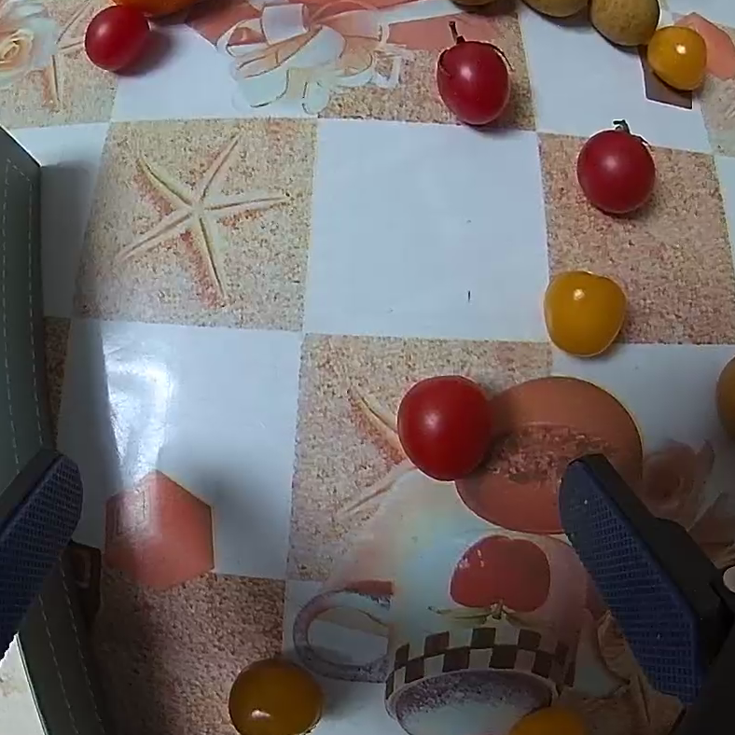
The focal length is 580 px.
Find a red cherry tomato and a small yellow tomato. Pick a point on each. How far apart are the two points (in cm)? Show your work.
Red cherry tomato: at (443, 411), depth ≈ 12.2 cm
Small yellow tomato: at (583, 306), depth ≈ 12.9 cm
Difference across the image ≈ 4.3 cm
Depth difference = 12.9 - 12.2 = 0.7 cm
Distance = √(difference across the image² + depth difference²) = √(4.3² + 0.7²) = 4.4 cm
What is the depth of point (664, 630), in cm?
6.1
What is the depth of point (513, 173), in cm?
15.7
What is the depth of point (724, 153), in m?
0.155
